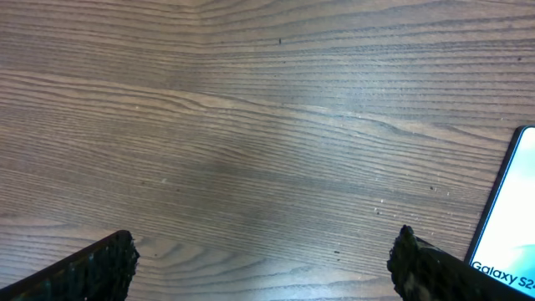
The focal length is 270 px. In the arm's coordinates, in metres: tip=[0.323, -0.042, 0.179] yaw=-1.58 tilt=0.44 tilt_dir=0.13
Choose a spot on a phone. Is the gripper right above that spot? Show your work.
Phone: at (500, 254)
Going straight down, the gripper lands at: (278, 179)
Error right in the image ~ 0.217 m
Error up in the image ~ -0.068 m
Image right, in the arm's axes = (cos(yaw), sin(yaw)) = (cos(-1.58), sin(-1.58)) = (-0.009, -1.000)
Image up, in the arm's axes = (-sin(yaw), cos(yaw)) = (1.000, -0.009)
Move = error right * image right + error up * image up = 0.217 * (-0.009, -1.000) + (-0.068) * (1.000, -0.009) = (-0.070, -0.216) m
New position = tip + move = (0.323, -0.042) + (-0.070, -0.216) = (0.253, -0.258) m
Distance to move = sqrt((-0.070)**2 + (-0.216)**2) = 0.227 m
Lined up (within 0.02 m)? 0.227 >= 0.02, so no
